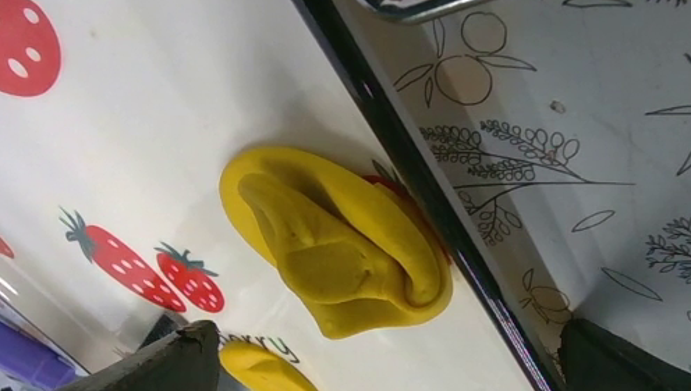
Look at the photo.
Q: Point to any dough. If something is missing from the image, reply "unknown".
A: (340, 242)
